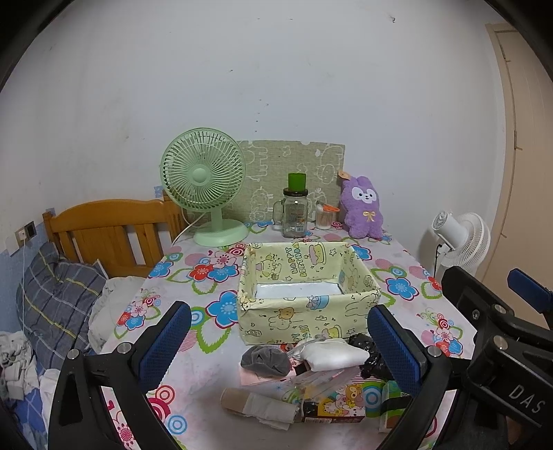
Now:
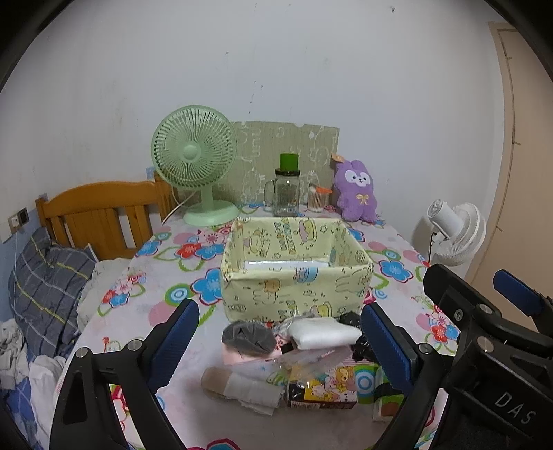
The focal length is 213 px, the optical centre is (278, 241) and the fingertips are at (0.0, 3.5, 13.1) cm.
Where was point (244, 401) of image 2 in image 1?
[262, 418]
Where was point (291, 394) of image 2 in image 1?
[305, 411]
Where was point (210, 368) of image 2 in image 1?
[229, 389]
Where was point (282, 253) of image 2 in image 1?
[293, 276]
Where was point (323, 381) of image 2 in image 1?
[334, 398]
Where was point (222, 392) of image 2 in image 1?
[241, 410]
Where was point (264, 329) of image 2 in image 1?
[280, 354]
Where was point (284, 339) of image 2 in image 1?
[298, 361]
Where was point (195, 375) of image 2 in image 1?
[214, 395]
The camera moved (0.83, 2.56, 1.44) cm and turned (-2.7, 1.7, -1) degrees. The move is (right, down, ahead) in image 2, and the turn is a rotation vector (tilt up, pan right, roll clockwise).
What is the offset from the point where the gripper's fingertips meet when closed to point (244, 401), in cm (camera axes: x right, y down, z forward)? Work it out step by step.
Same point in image 1: (262, 418)
Lens distortion: too large to triangulate
Depth ≈ 17.8 cm
Right of the camera ≈ -3.7 cm
Down from the camera ≈ 16.9 cm
Offset = (right, down, depth) - fingertips = (-3.7, 16.9, 17.8) - (0.0, 3.5, 13.1) = (-3.7, 13.4, 4.7) cm
Between the fingers? no
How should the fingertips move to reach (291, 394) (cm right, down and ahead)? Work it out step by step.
Same point in image 1: (305, 411)
Lens distortion: too large to triangulate
Depth ≈ 17.7 cm
Right of the camera ≈ 1.3 cm
Down from the camera ≈ 15.5 cm
Offset = (right, down, depth) - fingertips = (1.3, 15.5, 17.7) - (0.0, 3.5, 13.1) = (1.3, 12.0, 4.6) cm
Between the fingers? no
